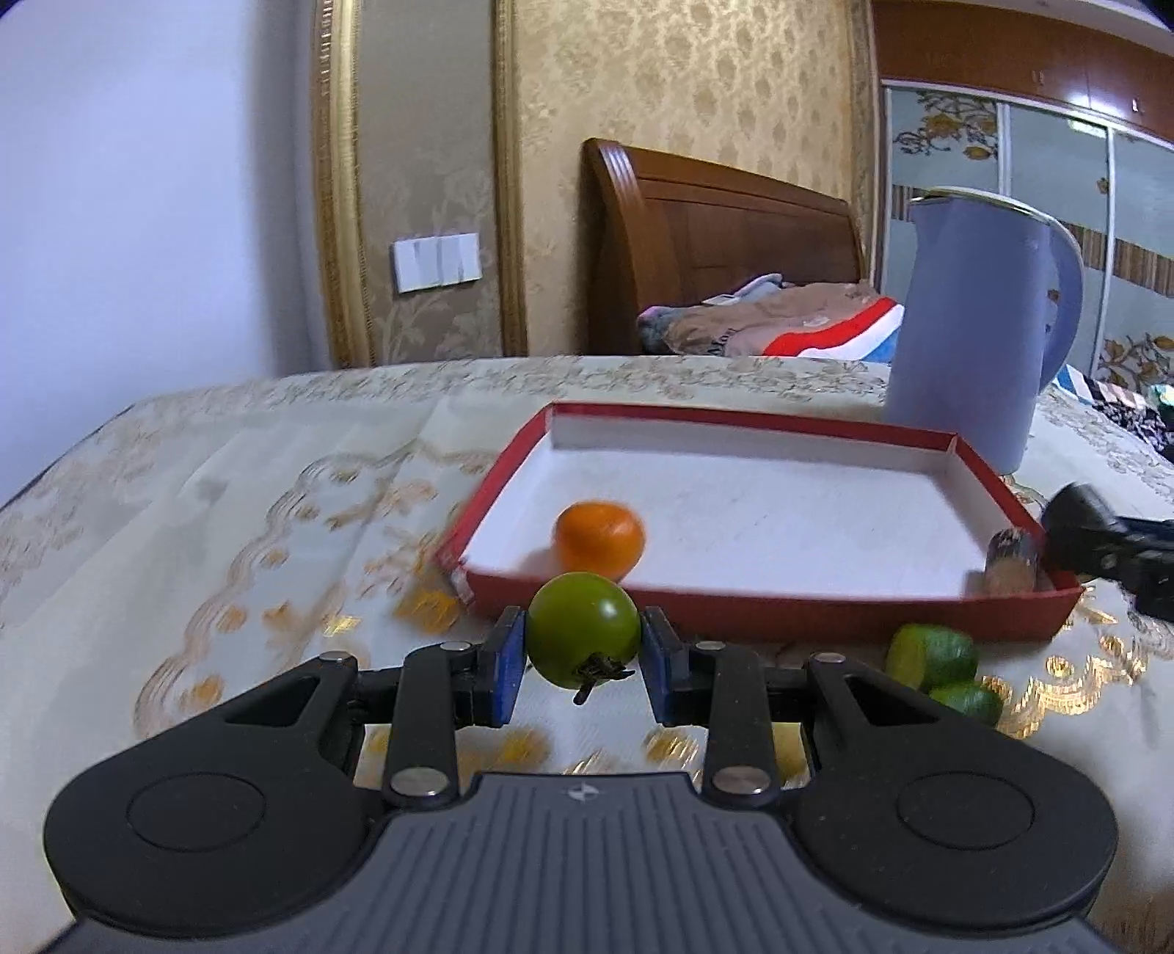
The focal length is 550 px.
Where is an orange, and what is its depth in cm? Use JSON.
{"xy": [599, 537], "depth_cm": 25.6}
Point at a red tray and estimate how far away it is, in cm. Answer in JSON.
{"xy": [808, 613], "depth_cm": 21.4}
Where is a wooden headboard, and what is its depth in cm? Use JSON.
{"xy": [704, 242], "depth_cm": 134.2}
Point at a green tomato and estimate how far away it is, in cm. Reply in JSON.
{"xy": [584, 624], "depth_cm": 13.7}
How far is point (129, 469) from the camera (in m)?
0.391
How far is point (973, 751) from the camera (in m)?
0.055
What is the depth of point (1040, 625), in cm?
20.2
